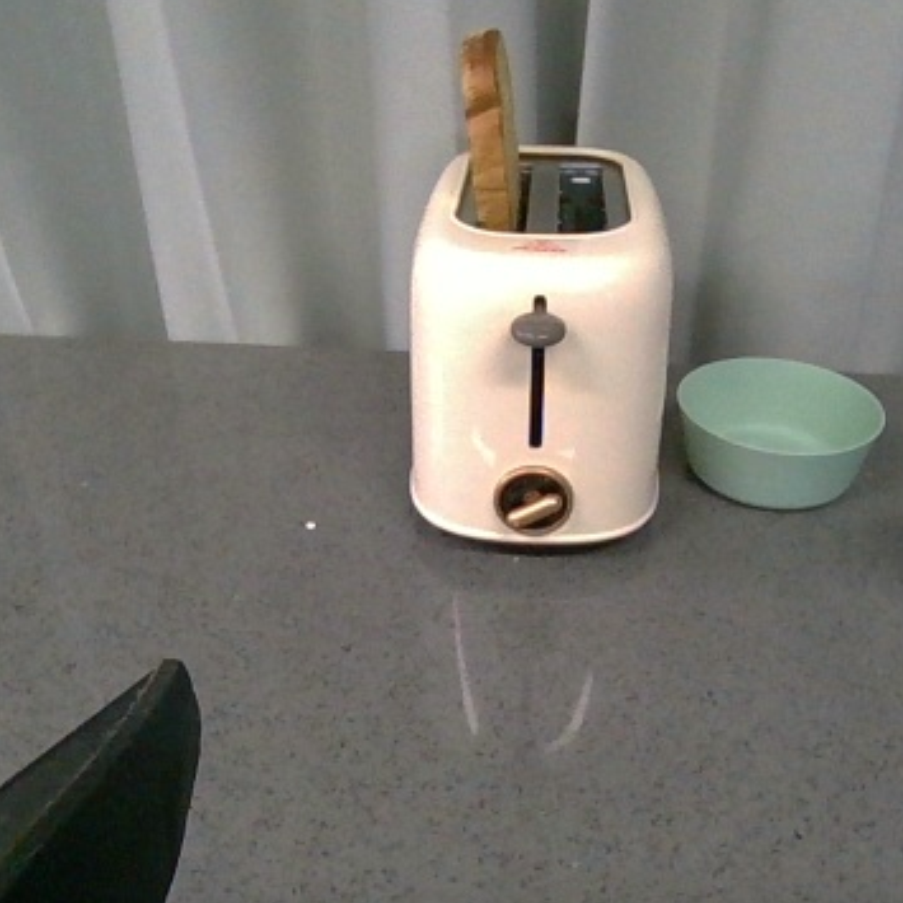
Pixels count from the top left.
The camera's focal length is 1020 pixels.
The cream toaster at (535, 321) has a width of 12 centimeters.
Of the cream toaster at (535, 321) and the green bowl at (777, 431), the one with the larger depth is the green bowl.
